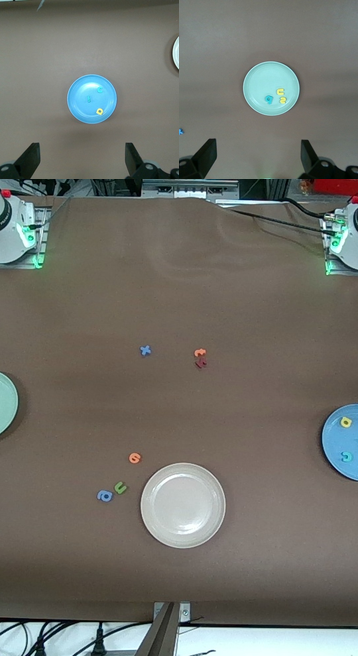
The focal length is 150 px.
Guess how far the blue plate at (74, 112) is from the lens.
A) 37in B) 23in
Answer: B
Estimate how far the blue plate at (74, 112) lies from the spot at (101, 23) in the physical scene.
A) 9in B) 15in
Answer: B
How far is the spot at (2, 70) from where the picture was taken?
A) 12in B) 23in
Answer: B
